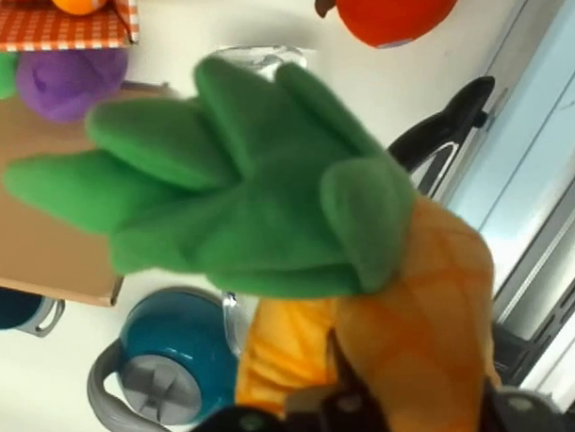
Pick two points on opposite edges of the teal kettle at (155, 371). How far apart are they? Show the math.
Physical size ≈ 12.6 cm
Opposite edges: (93, 412), (223, 327)
Size in the image = √((223 - 93)² + (412 - 327)²) = 155 px
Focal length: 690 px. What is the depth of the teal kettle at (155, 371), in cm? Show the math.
Depth = focal length × physical size / size in the image = 690 × 12.6 / 155 = 56.1 cm
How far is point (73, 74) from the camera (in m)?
0.48
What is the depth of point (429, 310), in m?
0.14
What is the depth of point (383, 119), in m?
0.51
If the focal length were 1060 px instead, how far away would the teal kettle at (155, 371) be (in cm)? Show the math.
Depth = focal length × physical size / size in the image = 1060 × 12.6 / 155 = 86.2 cm
